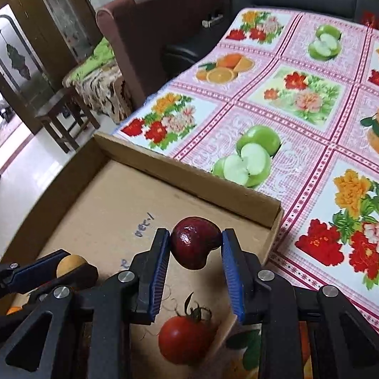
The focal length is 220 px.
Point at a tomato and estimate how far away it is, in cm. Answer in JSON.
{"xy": [184, 339], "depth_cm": 10.0}
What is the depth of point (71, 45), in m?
2.195
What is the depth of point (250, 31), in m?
0.300
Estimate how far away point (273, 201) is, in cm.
12.9
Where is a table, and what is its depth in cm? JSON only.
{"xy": [330, 132], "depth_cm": 18.7}
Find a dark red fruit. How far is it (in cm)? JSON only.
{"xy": [195, 242], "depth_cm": 11.1}
